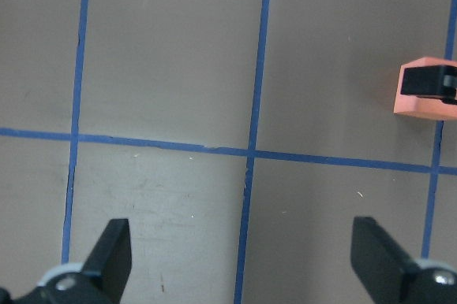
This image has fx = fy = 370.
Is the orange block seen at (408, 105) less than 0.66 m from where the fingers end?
Yes.

